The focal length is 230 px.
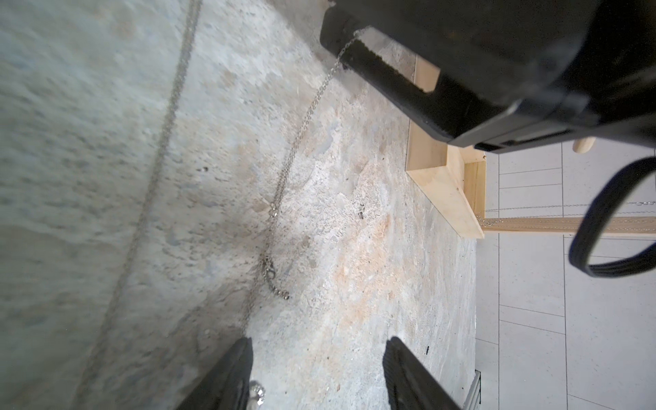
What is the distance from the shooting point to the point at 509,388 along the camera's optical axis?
584mm

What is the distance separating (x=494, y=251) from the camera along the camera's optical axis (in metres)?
0.63

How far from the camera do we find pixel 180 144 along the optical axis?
0.264 feet

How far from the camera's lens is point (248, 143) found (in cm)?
10.0

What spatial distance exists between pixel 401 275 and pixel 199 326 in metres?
0.19

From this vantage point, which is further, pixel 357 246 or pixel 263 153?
pixel 357 246

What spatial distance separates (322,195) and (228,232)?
62 millimetres

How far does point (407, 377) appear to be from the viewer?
6.9 centimetres

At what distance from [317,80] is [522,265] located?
730mm

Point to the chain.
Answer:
(301, 132)

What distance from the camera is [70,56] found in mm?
61

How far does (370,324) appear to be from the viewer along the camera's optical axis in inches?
7.08

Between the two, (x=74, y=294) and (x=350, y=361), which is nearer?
(x=74, y=294)

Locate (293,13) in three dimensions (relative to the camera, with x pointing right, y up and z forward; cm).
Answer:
(-1.3, 9.9, 11.9)

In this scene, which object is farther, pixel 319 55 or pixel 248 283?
pixel 319 55

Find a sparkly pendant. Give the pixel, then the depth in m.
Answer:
(257, 392), 0.102 m

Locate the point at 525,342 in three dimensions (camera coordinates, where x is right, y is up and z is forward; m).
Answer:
(0.523, -0.299, 0.575)

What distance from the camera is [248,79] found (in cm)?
10.0

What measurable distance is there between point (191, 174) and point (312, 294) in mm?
85
